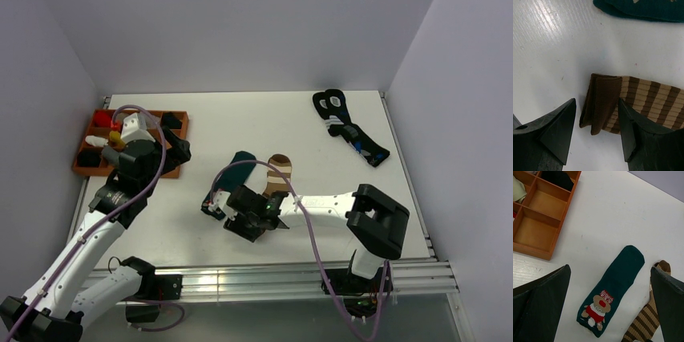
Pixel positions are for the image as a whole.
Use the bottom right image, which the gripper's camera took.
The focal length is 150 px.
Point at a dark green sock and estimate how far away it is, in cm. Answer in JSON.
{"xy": [616, 285], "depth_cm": 41.5}
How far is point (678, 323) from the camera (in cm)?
8.4
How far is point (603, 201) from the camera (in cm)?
47.6
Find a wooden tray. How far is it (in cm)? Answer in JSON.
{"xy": [528, 247], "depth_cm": 30.5}
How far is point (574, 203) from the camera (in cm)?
42.8
